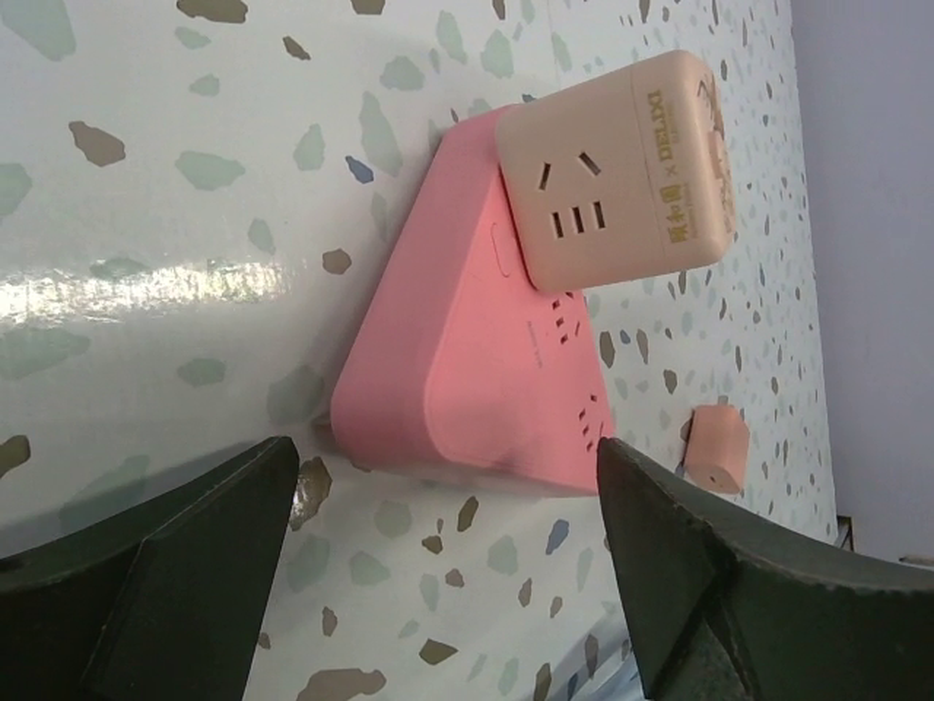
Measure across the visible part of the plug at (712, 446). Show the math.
Actual size ≈ 4.0 cm
Opposite edges: (686, 441), (748, 454)
Apparent size = √((748 − 686)² + (454 − 441)²) = 63 px
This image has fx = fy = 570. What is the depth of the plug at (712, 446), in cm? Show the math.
Depth = focal length × actual size ÷ apparent size = 570 × 4.0 ÷ 63 = 36.2 cm
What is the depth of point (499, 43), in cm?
23.6
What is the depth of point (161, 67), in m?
0.137
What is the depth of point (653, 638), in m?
0.103
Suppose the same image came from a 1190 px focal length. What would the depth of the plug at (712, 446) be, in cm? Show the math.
Depth = focal length × actual size ÷ apparent size = 1190 × 4.0 ÷ 63 = 75.6 cm
